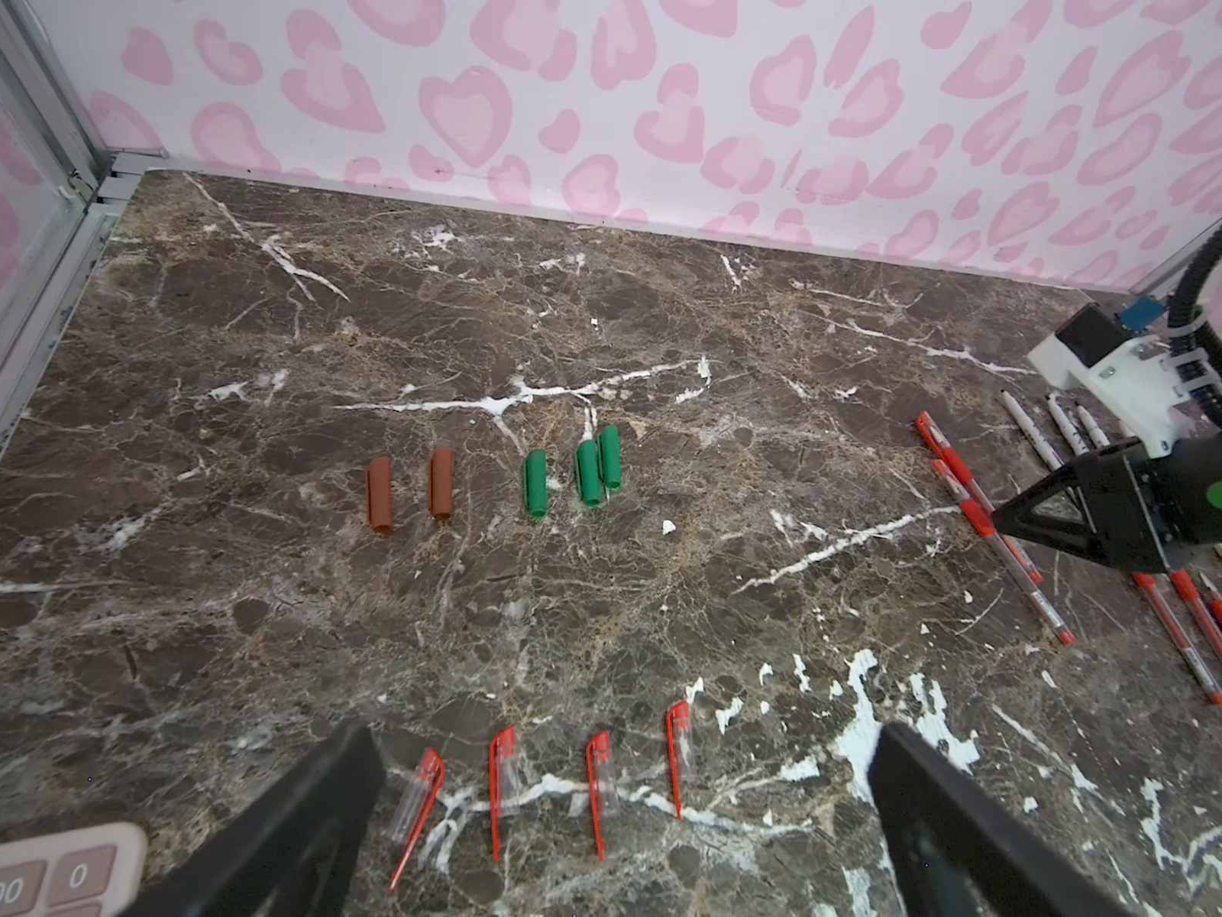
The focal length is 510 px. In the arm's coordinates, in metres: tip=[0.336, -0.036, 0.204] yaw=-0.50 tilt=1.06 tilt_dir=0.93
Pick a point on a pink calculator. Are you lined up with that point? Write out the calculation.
Pink calculator: pixel (70, 873)
Going straight down, the gripper lands at: (521, 793)
Error right in the picture ≈ -0.170 m
Error up in the picture ≈ -0.025 m
Picture right, in the arm's axes = (cos(yaw), sin(yaw)) = (cos(-0.50), sin(-0.50)) = (0.878, -0.479)
Picture up, in the arm's axes = (-sin(yaw), cos(yaw)) = (0.479, 0.878)
Move = error right * picture right + error up * picture up = -0.170 * (0.878, -0.479) + (-0.025) * (0.479, 0.878) = (-0.161, 0.059) m
Target = tip + move = (0.336, -0.036) + (-0.161, 0.059) = (0.175, 0.023) m
Distance to move = sqrt((-0.161)^2 + 0.059^2) = 0.171 m
Lined up (within 0.02 m)? 0.171 >= 0.02, so no
